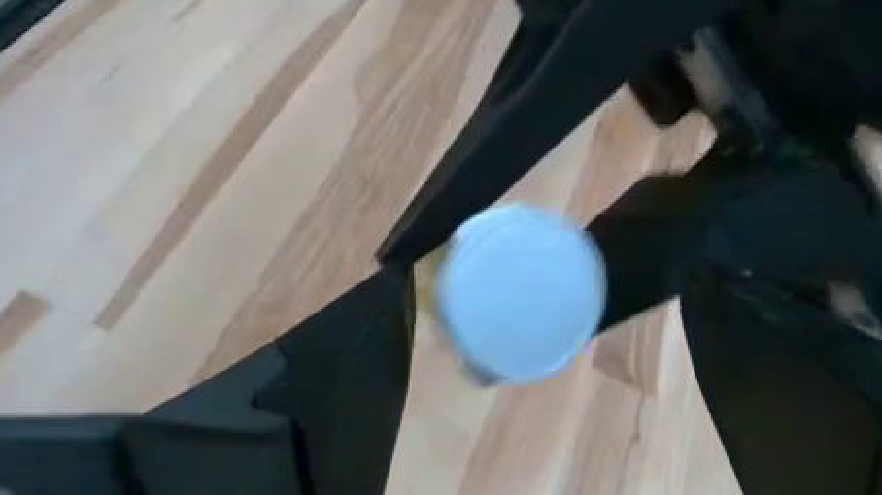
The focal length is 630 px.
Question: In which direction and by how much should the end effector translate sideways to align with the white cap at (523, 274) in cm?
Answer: Left 0.5 cm.

